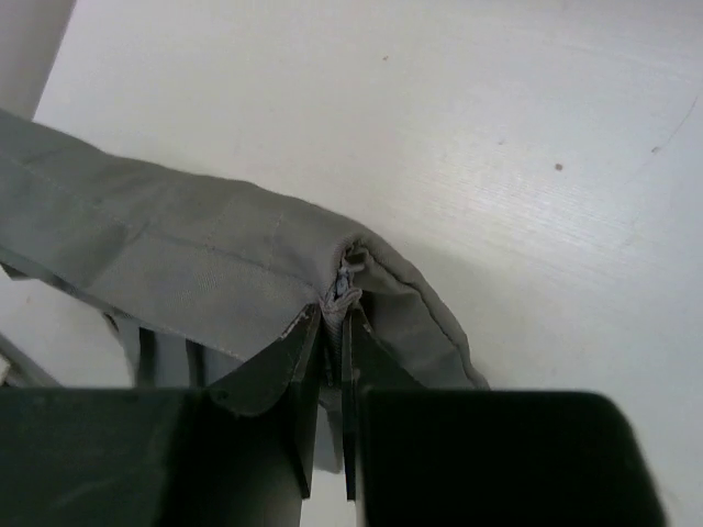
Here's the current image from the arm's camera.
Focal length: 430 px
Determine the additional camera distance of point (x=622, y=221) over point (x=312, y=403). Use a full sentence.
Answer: The additional distance from the camera to point (x=622, y=221), beyond point (x=312, y=403), is 26.1 cm.
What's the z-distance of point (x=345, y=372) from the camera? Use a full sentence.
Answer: Point (x=345, y=372) lies at roughly 9.1 cm from the camera.
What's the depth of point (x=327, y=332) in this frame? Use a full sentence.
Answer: Point (x=327, y=332) lies at roughly 13.2 cm from the camera.
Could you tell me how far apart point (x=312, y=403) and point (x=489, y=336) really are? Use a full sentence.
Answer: Measured in 3D, the distance from point (x=312, y=403) to point (x=489, y=336) is 32.3 cm.
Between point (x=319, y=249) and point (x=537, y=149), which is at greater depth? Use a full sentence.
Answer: Depth comparison of point (x=319, y=249) and point (x=537, y=149): the farther is point (x=537, y=149).
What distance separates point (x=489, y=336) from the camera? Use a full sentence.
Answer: The distance from the camera to point (x=489, y=336) is 39.5 cm.
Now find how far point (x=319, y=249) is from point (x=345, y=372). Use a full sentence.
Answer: The distance of point (x=345, y=372) from point (x=319, y=249) is about 6.8 cm.
